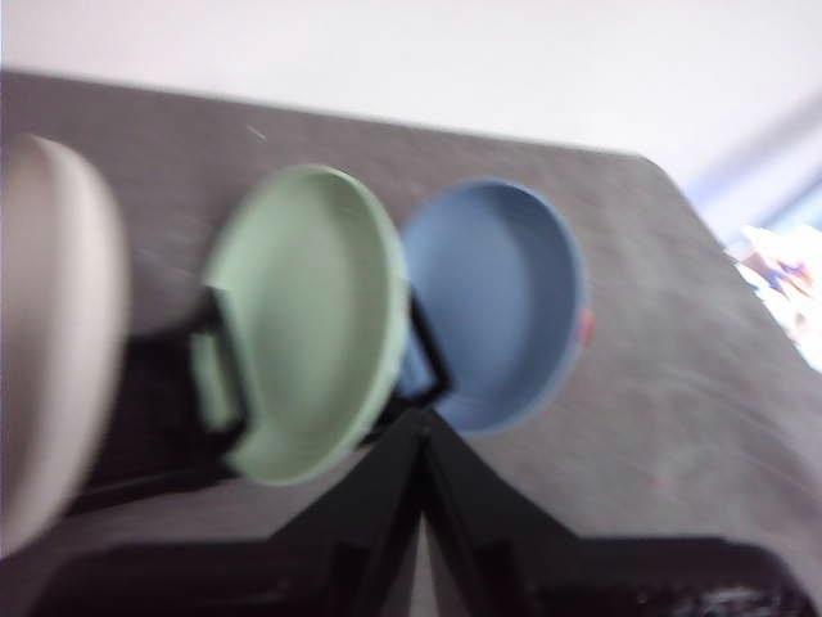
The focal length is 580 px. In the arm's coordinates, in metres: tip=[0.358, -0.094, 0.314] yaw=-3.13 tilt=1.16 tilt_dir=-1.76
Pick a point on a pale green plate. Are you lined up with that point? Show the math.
Pale green plate: at (306, 266)
Spot straight below the gripper: below the image
Error right in the image ~ -0.005 m
Error up in the image ~ 0.240 m
Image right, in the arm's axes = (cos(yaw), sin(yaw)) = (cos(-3.13), sin(-3.13)) = (-1.000, -0.012)
Image up, in the arm's axes = (-sin(yaw), cos(yaw)) = (0.012, -1.000)
Move = error right * image right + error up * image up = -0.005 * (-1.000, -0.012) + 0.240 * (0.012, -1.000) = (0.008, -0.240) m
New position = tip + move = (0.358, -0.094) + (0.008, -0.240) = (0.366, -0.334) m
Length of the move = sqrt(0.008**2 + (-0.240)**2) = 0.240 m
Lined up (within 0.02 m)? 0.240 >= 0.02, so no
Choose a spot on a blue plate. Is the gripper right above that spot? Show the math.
Blue plate: at (495, 262)
Spot straight below the gripper: below the image
Error right in the image ~ 0.144 m
Error up in the image ~ 0.297 m
Image right, in the arm's axes = (cos(yaw), sin(yaw)) = (cos(-3.13), sin(-3.13)) = (-1.000, -0.012)
Image up, in the arm's axes = (-sin(yaw), cos(yaw)) = (0.012, -1.000)
Move = error right * image right + error up * image up = 0.144 * (-1.000, -0.012) + 0.297 * (0.012, -1.000) = (-0.140, -0.299) m
New position = tip + move = (0.358, -0.094) + (-0.140, -0.299) = (0.218, -0.393) m
Length of the move = sqrt((-0.140)**2 + (-0.299)**2) = 0.330 m
Lined up (within 0.02 m)? 0.330 >= 0.02, so no
